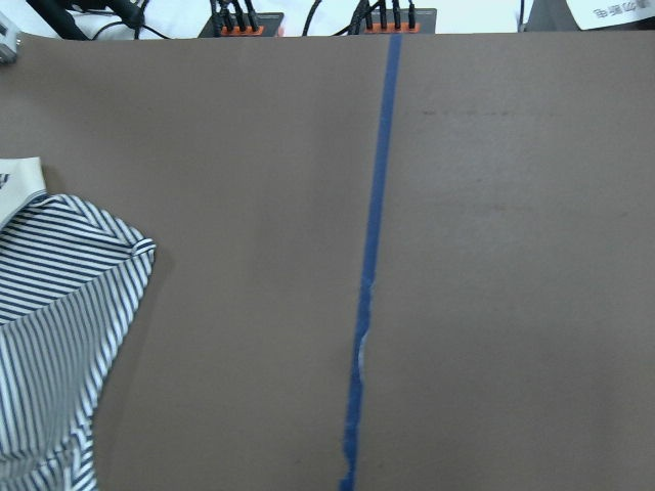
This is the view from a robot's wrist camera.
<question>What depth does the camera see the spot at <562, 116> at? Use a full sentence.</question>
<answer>The camera's distance to the spot at <562, 116> comes out to 14.3 inches.</answer>
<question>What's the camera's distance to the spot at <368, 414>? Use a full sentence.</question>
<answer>In camera coordinates, the spot at <368, 414> has a depth of 12.6 inches.</answer>
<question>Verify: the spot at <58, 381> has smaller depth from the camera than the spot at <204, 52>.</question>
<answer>Yes.</answer>
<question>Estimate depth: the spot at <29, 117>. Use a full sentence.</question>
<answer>The z-distance from the camera to the spot at <29, 117> is 18.0 inches.</answer>
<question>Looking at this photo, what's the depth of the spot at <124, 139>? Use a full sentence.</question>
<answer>From the lens, the spot at <124, 139> is about 16.9 inches away.</answer>
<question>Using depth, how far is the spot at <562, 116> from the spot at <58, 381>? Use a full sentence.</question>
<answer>The Euclidean distance from the spot at <562, 116> to the spot at <58, 381> measures 17.3 inches.</answer>
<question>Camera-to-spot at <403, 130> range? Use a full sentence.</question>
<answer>The spot at <403, 130> has a depth from the camera of 15.1 inches.</answer>
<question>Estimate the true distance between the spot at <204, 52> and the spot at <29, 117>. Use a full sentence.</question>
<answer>The Euclidean distance from the spot at <204, 52> to the spot at <29, 117> measures 7.2 inches.</answer>
